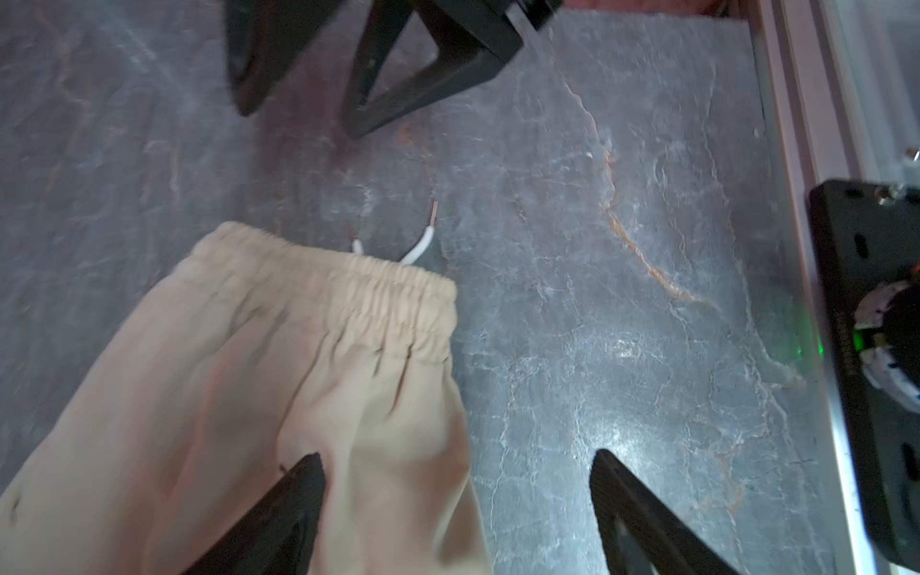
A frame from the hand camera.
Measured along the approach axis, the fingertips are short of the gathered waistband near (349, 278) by 92 mm.
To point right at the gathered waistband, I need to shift 54 mm to the left and 15 mm up.
